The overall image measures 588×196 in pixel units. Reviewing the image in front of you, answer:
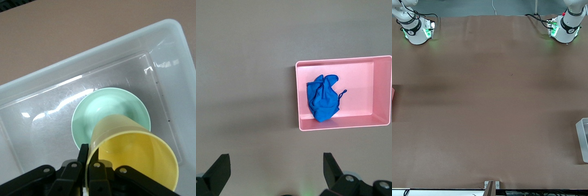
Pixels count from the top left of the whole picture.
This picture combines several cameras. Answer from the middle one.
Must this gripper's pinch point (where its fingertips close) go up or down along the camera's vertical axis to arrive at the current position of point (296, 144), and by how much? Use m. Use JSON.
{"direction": "down", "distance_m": 0.137}

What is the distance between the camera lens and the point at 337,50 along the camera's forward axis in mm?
605

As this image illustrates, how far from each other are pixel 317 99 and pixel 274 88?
17.3 cm

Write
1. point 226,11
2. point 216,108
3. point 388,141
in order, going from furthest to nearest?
point 388,141 → point 216,108 → point 226,11

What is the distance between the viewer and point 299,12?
1.891 feet

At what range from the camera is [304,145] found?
0.668 metres

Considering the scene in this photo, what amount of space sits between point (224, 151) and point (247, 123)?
0.548 ft

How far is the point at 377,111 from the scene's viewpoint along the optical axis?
2.044 ft

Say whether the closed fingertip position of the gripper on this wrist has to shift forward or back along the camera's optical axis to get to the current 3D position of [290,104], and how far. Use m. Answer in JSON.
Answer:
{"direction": "forward", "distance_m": 0.472}

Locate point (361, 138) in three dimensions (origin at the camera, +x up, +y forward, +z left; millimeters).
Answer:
(-169, 671, -281)

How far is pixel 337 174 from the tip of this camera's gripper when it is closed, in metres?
0.069

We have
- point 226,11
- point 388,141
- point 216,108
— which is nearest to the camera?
point 226,11

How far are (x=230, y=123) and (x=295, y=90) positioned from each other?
30.0 centimetres

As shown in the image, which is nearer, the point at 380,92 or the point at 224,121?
the point at 380,92

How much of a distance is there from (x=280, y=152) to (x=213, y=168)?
579mm

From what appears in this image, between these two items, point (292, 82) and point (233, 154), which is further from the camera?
point (233, 154)

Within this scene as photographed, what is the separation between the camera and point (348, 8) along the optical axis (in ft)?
1.905

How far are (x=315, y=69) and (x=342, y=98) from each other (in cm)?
15.8

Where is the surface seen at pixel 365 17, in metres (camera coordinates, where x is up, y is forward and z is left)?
(0.295, 0.588, -0.263)

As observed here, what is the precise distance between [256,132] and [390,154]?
580mm

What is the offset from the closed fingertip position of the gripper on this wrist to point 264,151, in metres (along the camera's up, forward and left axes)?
(-0.169, 0.504, 0.109)

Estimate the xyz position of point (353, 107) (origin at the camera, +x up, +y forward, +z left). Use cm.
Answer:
(-4.0, 64.6, -23.9)

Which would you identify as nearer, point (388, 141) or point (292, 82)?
point (292, 82)

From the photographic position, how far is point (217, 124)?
639mm

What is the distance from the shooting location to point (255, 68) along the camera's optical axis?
0.605 m

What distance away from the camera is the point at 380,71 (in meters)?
0.582

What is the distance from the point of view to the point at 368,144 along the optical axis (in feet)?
2.223
